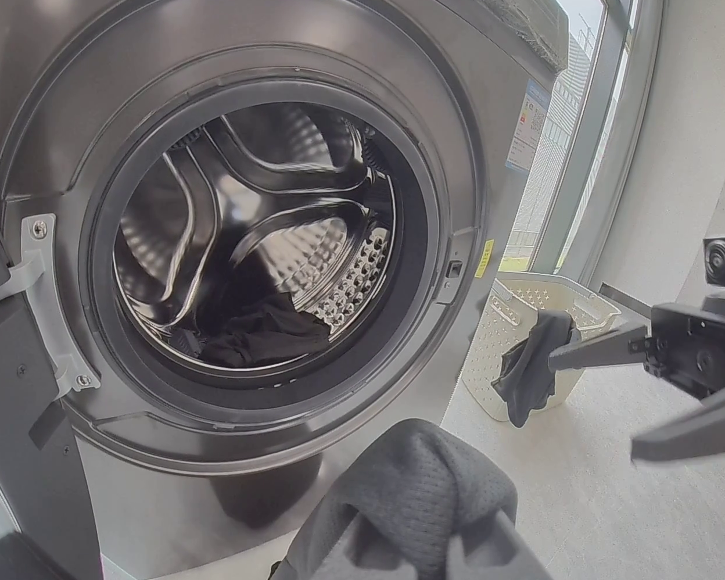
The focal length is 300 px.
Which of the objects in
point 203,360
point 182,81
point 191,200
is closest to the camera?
point 182,81

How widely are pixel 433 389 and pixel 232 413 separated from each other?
30.3 centimetres

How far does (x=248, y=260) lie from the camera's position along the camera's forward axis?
20.47 inches

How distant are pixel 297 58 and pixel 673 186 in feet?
7.836

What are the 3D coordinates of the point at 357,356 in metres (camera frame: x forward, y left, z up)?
(0.371, 0.007, -0.082)

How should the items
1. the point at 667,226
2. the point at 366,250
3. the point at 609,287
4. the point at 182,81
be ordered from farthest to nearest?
the point at 609,287
the point at 667,226
the point at 366,250
the point at 182,81

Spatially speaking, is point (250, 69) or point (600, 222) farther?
point (600, 222)

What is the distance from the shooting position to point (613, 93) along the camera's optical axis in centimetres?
129.0

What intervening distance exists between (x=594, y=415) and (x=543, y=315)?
537 mm

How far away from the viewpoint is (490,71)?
237 millimetres

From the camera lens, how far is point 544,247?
1715 mm

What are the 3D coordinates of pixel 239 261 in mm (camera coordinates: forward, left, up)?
(510, 210, 48)

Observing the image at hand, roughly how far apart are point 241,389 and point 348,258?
0.364m

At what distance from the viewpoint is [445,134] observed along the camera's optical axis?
0.854 feet

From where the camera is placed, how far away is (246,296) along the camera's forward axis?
556mm

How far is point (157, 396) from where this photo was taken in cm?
22.8

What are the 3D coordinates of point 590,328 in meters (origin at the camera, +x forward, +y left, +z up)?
(0.616, -0.564, -0.098)

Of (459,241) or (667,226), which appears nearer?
(459,241)

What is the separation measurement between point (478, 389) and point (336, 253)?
1.709ft

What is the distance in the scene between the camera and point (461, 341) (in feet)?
1.439

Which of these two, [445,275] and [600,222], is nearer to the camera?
[445,275]

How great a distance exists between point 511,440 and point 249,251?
2.427ft

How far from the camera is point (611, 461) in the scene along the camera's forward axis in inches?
22.63
